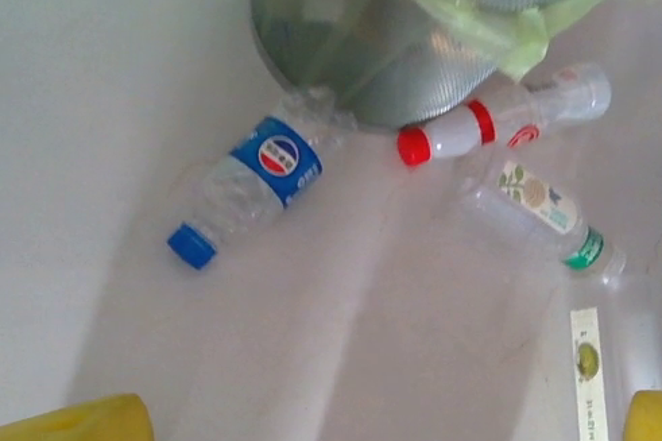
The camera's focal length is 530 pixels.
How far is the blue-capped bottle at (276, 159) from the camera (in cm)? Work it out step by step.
Real size: about 15.1 cm
Opposite edges: (179, 256), (333, 105)
Apparent size = sqrt((333 - 179)^2 + (256 - 105)^2) = 216 px
Depth = focal length * real size / apparent size = 530 * 15.1 / 216 = 37.1 cm
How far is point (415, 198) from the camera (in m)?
0.450
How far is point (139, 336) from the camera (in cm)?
34.9
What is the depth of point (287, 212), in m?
0.409
